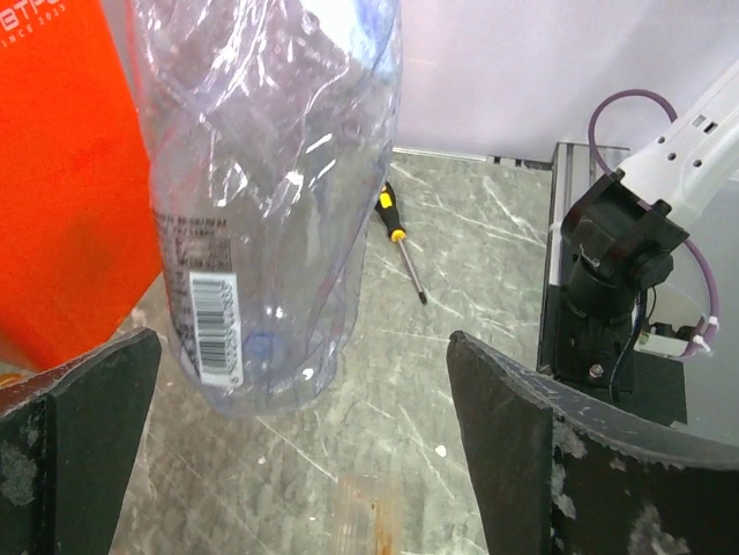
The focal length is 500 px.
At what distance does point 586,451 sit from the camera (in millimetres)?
75

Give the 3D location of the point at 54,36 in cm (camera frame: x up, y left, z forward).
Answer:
(19.3, 25.1, 37.3)

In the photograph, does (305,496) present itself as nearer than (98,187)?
Yes

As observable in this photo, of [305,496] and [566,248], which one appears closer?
[305,496]

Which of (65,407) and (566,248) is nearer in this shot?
(65,407)

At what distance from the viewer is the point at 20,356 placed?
0.477 m

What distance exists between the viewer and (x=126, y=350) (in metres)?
0.119

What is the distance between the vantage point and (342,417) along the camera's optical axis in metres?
0.468

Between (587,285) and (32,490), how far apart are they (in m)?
0.492

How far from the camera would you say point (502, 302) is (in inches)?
21.83

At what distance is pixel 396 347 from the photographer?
519 mm

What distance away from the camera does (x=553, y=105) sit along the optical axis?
697 millimetres

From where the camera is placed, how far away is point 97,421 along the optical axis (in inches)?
4.05

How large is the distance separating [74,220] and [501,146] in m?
0.586

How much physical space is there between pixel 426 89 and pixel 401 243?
0.838 feet

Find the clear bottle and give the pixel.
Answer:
(274,174)

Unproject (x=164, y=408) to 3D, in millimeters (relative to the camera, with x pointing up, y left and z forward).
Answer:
(-130, 203, 474)

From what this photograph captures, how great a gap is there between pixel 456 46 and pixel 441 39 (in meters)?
0.022
